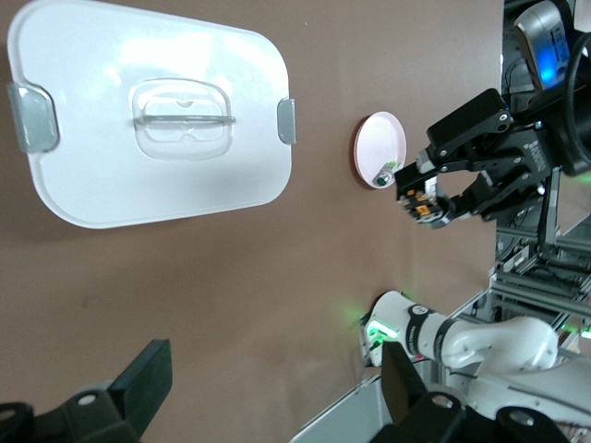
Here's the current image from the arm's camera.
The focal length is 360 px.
Find the depth of pixel x=34, y=264.
around 49.1 cm
Tell me the distance between the camera and pixel x=268, y=367.
around 77.7 cm
Assess if pixel x=388, y=228 is at a larger distance from the camera than pixel x=244, y=185. (Y/N)
Y
